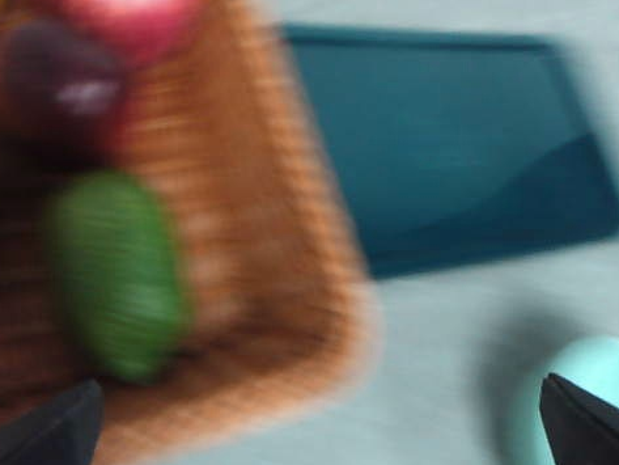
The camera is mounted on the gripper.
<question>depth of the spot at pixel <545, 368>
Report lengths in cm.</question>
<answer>35.9 centimetres</answer>
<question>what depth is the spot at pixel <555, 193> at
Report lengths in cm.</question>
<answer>41.0 centimetres</answer>
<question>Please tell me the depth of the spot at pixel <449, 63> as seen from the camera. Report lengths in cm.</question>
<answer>41.6 centimetres</answer>
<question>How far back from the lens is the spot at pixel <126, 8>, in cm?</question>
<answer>25.8 centimetres</answer>
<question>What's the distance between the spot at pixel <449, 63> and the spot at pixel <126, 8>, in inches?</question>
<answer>9.3 inches</answer>
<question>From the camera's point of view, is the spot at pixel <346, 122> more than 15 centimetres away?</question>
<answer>yes</answer>
